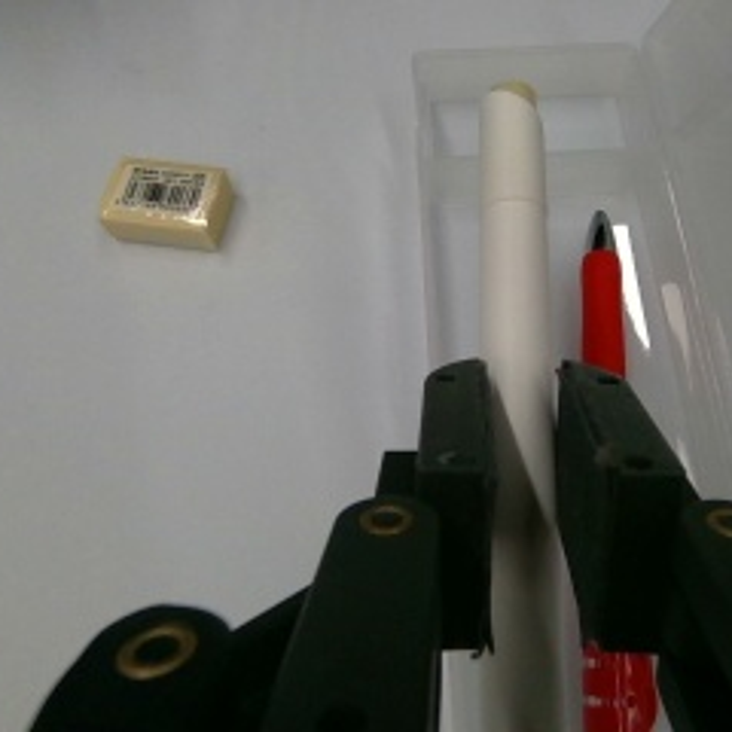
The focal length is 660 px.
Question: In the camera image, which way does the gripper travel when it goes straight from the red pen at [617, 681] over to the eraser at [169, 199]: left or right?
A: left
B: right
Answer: A

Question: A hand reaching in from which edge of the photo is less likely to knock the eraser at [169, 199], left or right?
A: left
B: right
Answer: B

